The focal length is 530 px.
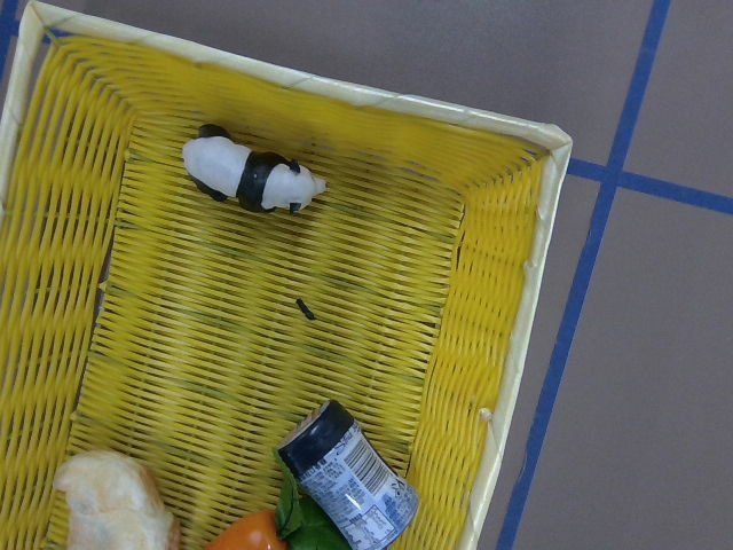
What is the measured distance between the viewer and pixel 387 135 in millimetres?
289

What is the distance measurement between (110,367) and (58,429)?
5.0 cm

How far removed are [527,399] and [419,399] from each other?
7.0cm

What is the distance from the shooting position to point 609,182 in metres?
0.326

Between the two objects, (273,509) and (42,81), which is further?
(273,509)

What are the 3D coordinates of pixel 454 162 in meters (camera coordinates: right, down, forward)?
(0.048, -0.062, 0.293)

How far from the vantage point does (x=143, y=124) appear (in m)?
0.329

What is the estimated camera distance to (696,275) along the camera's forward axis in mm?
327

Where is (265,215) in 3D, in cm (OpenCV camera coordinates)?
(-6.3, -3.6, 33.0)

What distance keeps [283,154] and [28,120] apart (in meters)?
0.138

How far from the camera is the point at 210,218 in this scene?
0.333 meters

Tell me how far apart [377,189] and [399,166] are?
1.9 centimetres

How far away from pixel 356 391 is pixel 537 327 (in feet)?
0.397

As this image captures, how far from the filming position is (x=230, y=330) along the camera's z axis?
33.7cm

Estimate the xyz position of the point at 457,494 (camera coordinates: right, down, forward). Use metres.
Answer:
(0.049, 0.119, 0.284)

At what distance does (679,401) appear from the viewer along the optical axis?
1.088ft

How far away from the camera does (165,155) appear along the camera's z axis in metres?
0.332

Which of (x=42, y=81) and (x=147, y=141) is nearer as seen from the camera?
(x=42, y=81)

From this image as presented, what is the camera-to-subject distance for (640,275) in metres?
0.329

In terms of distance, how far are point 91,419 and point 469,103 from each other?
0.314 metres
